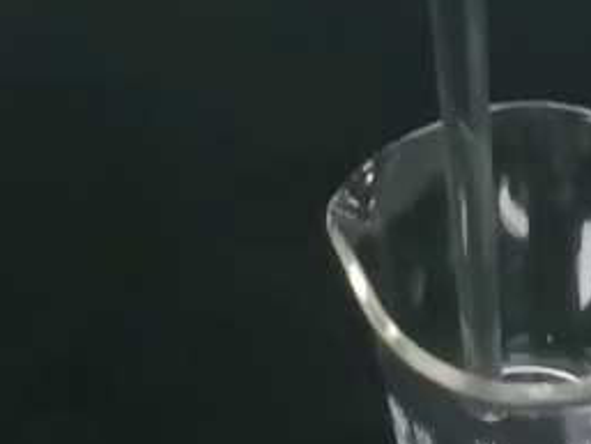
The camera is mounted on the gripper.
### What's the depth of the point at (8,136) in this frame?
Approx. 0.441 meters

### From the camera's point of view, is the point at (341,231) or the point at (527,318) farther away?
The point at (527,318)

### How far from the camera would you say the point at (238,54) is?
Approx. 0.445 meters

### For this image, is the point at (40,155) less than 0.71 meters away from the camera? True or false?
True

